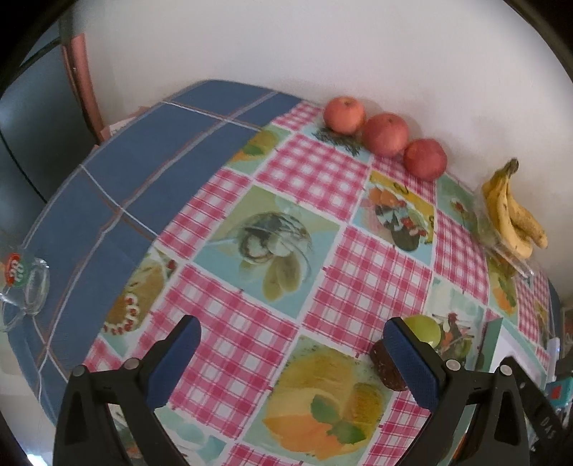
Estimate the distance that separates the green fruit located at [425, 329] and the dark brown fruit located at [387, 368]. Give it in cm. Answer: 5 centimetres.
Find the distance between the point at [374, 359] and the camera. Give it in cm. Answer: 17 centimetres.
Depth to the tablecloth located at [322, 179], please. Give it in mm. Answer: 266 millimetres.
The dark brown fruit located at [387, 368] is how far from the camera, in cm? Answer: 16 centimetres.
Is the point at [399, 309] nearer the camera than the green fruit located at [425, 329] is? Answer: No.
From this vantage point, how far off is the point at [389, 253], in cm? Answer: 23 centimetres.
